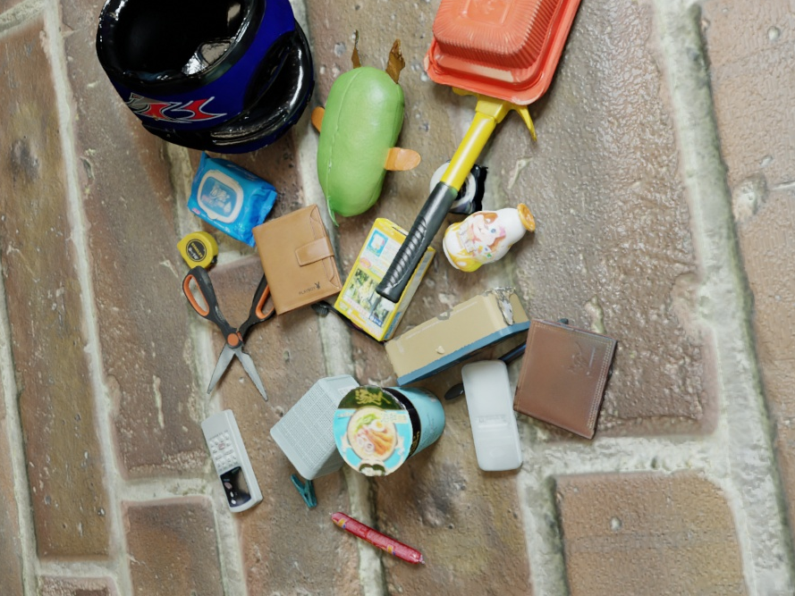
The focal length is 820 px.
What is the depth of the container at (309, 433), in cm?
109.6
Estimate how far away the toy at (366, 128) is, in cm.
105.9
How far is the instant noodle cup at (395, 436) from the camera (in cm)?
102.3
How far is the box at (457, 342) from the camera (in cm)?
99.9
